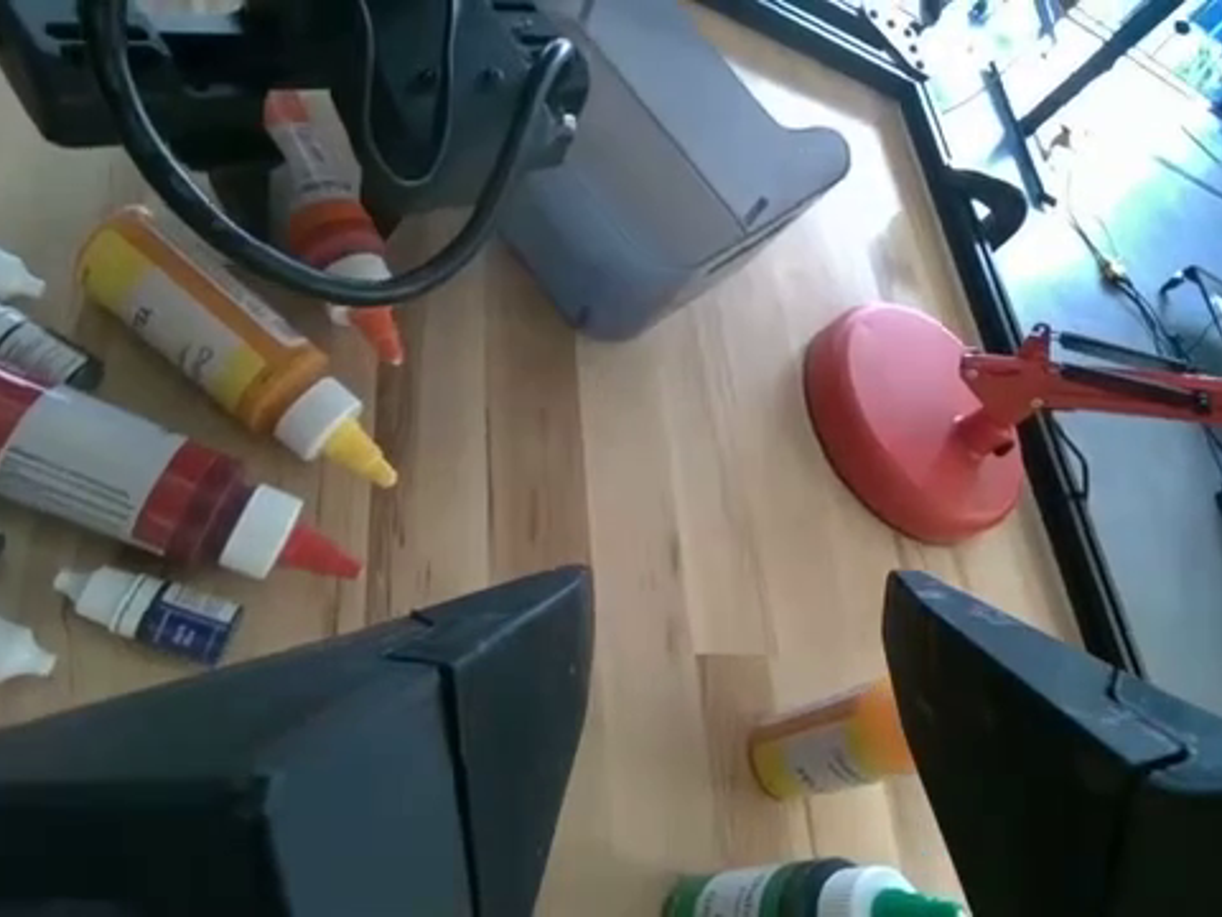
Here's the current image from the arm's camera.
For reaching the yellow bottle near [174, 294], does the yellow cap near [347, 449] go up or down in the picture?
Up.
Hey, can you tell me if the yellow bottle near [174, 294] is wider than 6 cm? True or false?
False.
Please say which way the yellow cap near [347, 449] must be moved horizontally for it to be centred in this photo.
Right.
